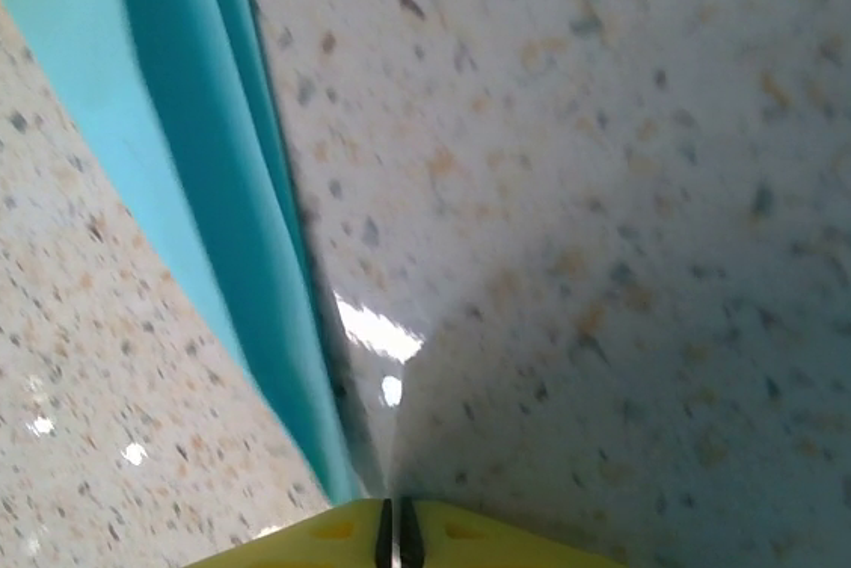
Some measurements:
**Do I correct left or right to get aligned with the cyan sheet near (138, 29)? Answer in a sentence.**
In the photo, the cyan sheet near (138, 29) is found to the left of the gripper.

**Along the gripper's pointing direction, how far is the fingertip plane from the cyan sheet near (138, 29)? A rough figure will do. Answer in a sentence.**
The approach depth from the fingertips to the cyan sheet near (138, 29) is about 3 cm.

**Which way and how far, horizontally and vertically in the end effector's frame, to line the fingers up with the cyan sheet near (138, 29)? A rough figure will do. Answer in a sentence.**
To line the gripper up with the cyan sheet near (138, 29) in its own frame, it should move 4 cm to the left and 7 cm up.

